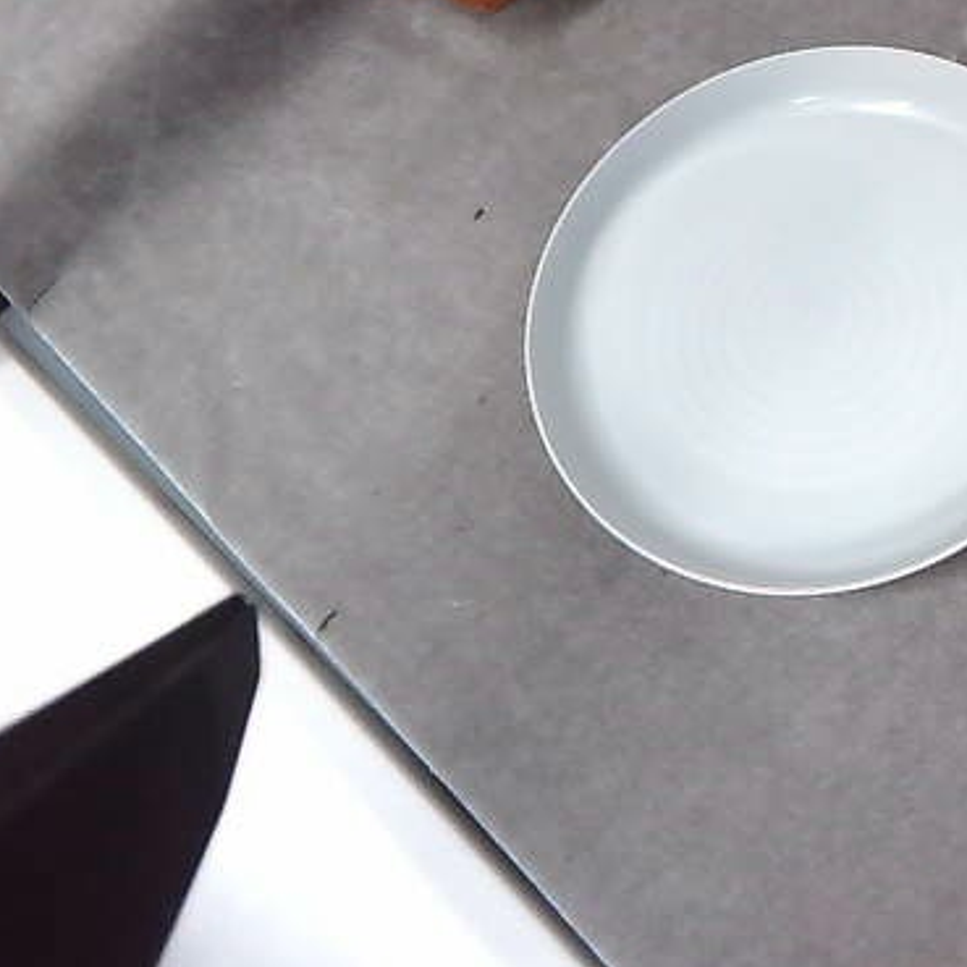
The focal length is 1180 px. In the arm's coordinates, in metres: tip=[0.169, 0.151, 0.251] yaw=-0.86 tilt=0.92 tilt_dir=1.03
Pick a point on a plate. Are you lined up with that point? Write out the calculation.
Plate: at (821, 321)
Spot straight below the gripper: (956, 841)
Gap right in the image ≈ -0.021 m
Gap up in the image ≈ 0.154 m
Image right, in the arm's axes = (cos(yaw), sin(yaw)) = (cos(-0.86), sin(-0.86)) = (0.652, -0.758)
Image up, in the arm's axes = (-sin(yaw), cos(yaw)) = (0.758, 0.652)
Move = gap right × image right + gap up × image up = -0.021 × (0.652, -0.758) + 0.154 × (0.758, 0.652) = (0.103, 0.116) m
New position = tip + move = (0.169, 0.151) + (0.103, 0.116) = (0.272, 0.267) m
Distance to move = √(0.103² + 0.116²) = 0.155 m
Lined up (within 0.02 m)? 0.155 ≥ 0.02, so no
